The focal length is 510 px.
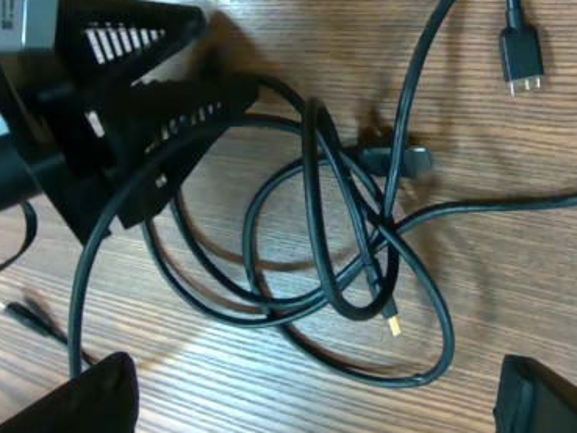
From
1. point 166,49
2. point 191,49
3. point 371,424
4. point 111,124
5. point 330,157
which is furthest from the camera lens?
point 371,424

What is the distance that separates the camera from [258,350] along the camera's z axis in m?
0.326

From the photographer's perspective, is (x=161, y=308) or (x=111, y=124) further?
(x=161, y=308)

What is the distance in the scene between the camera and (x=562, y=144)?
20.8 cm

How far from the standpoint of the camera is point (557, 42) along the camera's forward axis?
19.7 cm

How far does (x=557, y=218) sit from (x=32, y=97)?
222 mm

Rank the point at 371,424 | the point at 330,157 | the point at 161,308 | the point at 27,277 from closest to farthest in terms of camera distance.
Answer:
the point at 330,157, the point at 371,424, the point at 161,308, the point at 27,277

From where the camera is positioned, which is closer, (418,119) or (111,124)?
(111,124)

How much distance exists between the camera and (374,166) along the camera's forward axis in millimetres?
244

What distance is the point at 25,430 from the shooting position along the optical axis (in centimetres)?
6.7

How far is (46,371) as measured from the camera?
444 millimetres

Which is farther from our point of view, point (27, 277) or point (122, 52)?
point (27, 277)

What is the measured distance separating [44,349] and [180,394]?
13.8 cm

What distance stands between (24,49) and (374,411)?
0.836 feet

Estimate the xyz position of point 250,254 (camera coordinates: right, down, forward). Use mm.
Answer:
(-21, 22, 300)

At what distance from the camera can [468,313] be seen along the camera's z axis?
0.830 ft

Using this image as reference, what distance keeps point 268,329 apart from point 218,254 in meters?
0.055

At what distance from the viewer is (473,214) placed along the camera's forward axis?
0.236 meters

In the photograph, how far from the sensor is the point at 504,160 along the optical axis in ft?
0.726

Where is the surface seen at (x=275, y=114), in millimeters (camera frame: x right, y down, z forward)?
(-6, -54, 267)

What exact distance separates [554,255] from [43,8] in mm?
225

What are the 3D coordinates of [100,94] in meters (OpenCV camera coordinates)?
(-0.071, -0.047, 0.197)
